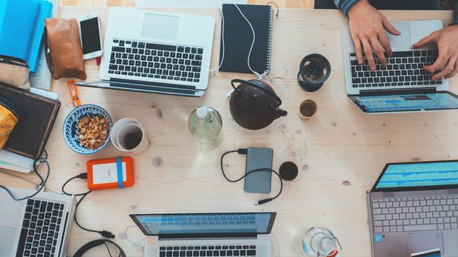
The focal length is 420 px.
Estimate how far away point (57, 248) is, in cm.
112.6
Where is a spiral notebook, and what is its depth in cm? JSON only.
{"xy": [244, 38], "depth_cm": 125.0}
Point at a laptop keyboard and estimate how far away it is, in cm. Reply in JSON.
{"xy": [36, 251], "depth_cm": 112.1}
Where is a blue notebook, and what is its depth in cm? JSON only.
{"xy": [19, 27], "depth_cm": 118.5}
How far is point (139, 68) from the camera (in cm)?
118.8
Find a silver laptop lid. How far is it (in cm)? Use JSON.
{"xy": [205, 224], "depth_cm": 109.8}
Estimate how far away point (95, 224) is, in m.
1.181
